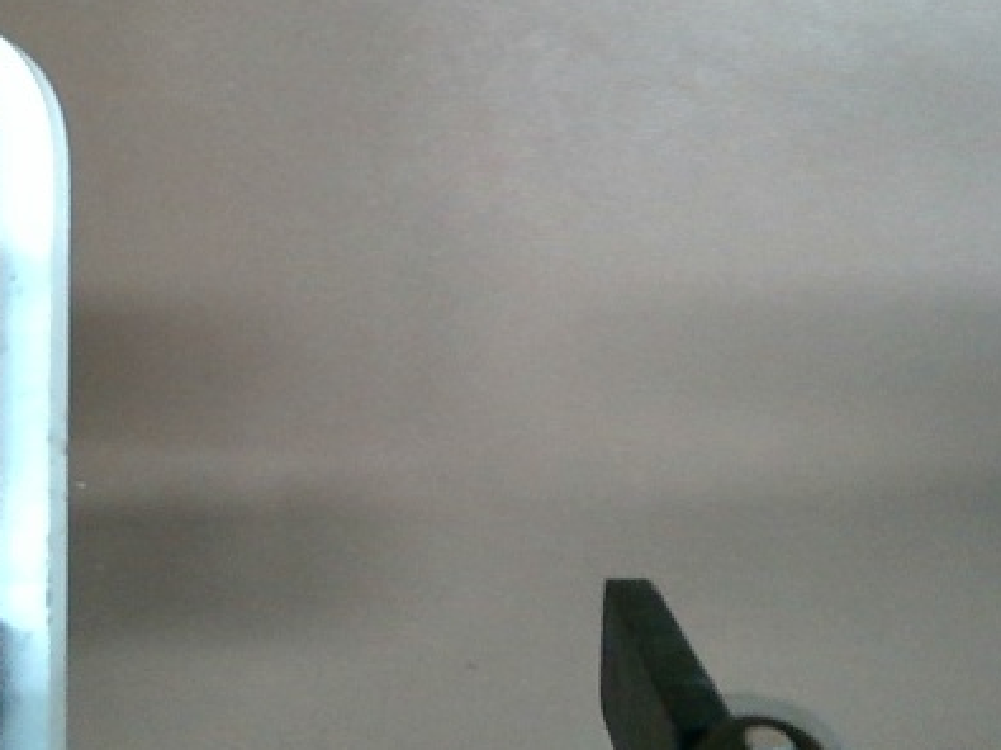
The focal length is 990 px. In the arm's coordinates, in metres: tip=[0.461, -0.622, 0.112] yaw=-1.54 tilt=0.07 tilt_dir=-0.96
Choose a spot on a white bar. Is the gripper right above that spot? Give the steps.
White bar: pixel (31, 409)
Where the gripper would land: (318, 455)
Error right in the picture ~ -0.035 m
Error up in the picture ~ 0.046 m
Picture right, in the arm's axes = (cos(yaw), sin(yaw)) = (cos(-1.54), sin(-1.54)) = (0.031, -1.000)
Picture up, in the arm's axes = (-sin(yaw), cos(yaw)) = (1.000, 0.031)
Move = error right * picture right + error up * picture up = -0.035 * (0.031, -1.000) + 0.046 * (1.000, 0.031) = (0.045, 0.036) m
Target = tip + move = (0.461, -0.622) + (0.045, 0.036) = (0.506, -0.586) m
Distance to move = sqrt(0.045**2 + 0.036**2) = 0.058 m
Lined up (within 0.02 m)? 0.058 >= 0.02, so no
